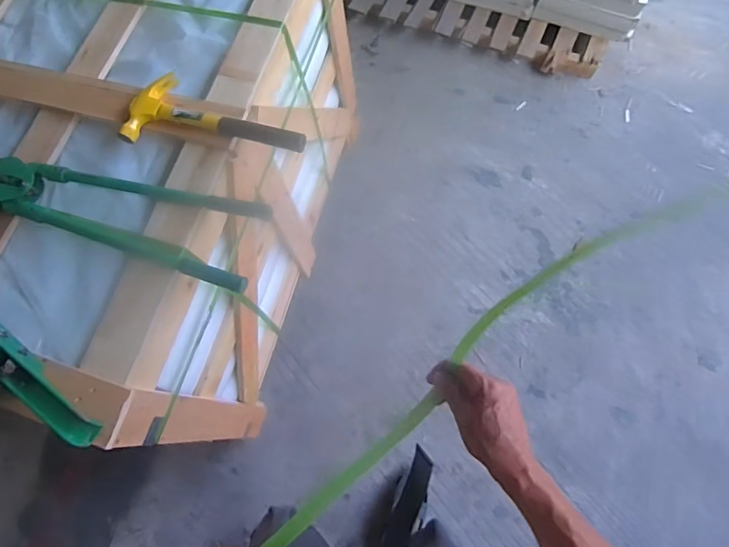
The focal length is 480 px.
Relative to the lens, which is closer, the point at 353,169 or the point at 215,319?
the point at 215,319

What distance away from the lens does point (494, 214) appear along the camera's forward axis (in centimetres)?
158.5

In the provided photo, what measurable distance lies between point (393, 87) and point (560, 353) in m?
1.105

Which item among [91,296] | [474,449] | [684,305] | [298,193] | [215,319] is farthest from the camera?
[684,305]

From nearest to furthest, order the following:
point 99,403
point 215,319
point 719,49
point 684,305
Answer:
point 99,403, point 215,319, point 684,305, point 719,49

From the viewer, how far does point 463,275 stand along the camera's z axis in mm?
1514

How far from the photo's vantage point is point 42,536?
4.639ft

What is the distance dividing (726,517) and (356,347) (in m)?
1.059

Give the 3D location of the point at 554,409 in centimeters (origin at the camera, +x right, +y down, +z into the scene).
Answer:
(52.6, 37.4, 146.2)

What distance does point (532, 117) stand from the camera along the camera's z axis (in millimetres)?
1664

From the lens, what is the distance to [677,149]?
5.592 feet

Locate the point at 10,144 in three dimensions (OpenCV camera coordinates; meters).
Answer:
(-0.699, -0.254, 0.874)

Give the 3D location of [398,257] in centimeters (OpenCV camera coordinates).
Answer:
(10.3, -5.8, 155.5)

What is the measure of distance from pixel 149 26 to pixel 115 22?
84 mm

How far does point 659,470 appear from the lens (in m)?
1.439

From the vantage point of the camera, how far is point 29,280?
2.525ft

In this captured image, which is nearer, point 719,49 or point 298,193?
point 298,193

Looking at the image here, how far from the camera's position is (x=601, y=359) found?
148.0 centimetres

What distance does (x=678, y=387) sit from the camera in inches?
58.75

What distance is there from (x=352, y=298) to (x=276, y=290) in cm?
32.3

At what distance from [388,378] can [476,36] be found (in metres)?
1.273

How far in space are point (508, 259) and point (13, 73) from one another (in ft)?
4.482

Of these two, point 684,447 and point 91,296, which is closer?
point 91,296
